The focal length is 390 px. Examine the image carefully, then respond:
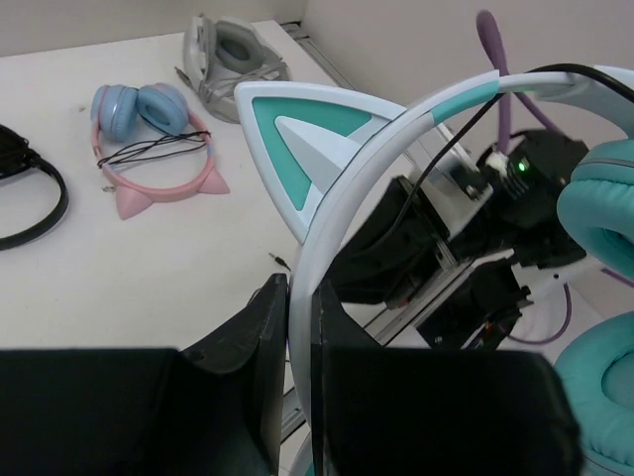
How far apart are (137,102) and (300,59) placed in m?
0.440

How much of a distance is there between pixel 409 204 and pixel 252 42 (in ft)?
2.012

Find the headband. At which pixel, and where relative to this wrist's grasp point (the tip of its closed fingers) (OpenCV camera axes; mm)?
(396,149), offset (31, -45, -30)

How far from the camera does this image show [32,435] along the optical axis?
1.19 inches

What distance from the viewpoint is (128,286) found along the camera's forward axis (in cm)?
51.2

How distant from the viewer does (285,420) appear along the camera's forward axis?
9.6 cm

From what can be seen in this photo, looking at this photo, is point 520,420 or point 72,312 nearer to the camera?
point 520,420

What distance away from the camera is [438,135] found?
0.236 meters

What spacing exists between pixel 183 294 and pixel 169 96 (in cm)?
31.0

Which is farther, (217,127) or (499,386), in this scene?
(217,127)

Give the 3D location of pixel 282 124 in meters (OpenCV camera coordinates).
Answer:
(-0.011, -0.036, 0.121)

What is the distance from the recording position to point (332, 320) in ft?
0.321

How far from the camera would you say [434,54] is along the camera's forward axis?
80.3 centimetres

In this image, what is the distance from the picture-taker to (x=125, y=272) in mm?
520

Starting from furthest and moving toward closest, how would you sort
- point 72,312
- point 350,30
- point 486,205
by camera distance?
point 350,30
point 72,312
point 486,205

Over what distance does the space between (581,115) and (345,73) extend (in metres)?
0.545

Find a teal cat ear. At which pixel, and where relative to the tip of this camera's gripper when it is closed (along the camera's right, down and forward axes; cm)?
[297,129], offset (0.0, -5.1, -2.8)

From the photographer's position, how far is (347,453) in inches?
1.17

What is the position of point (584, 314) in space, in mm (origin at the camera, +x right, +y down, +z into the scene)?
(550, 150, 790)
